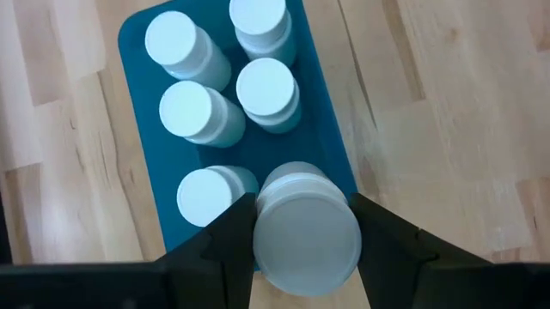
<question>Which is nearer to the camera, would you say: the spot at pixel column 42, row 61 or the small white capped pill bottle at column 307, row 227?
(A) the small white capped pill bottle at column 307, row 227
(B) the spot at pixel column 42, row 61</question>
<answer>A</answer>
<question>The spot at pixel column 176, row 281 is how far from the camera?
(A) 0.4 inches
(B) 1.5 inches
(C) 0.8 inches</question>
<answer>B</answer>
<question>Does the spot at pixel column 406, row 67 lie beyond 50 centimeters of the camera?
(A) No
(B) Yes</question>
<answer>A</answer>
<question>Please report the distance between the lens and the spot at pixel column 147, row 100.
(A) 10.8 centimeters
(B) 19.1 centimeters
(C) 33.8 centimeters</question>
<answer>B</answer>
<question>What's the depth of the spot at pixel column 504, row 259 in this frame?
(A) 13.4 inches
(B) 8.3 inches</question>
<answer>B</answer>
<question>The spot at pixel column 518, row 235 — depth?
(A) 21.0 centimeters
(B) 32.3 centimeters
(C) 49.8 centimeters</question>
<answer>A</answer>
